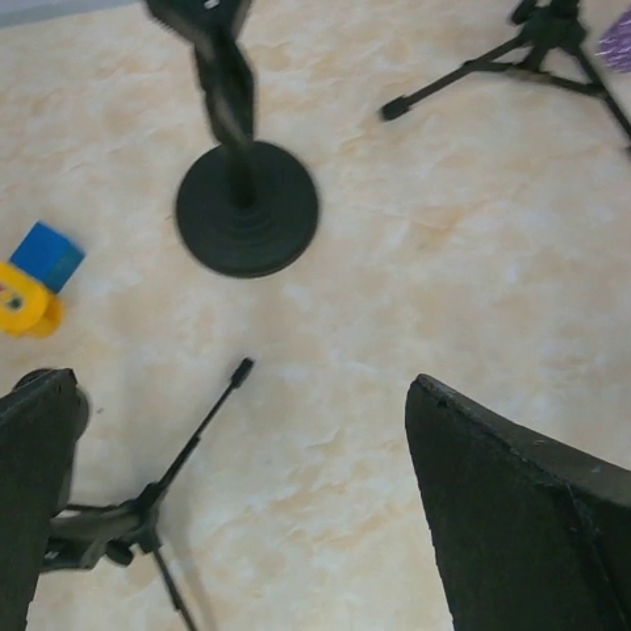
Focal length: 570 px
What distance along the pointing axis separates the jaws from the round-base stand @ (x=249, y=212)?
24.5cm.
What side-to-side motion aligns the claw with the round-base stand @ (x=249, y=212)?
Right by 1.0cm.
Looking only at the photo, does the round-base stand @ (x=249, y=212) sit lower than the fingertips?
No.
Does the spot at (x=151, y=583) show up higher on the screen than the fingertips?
No.
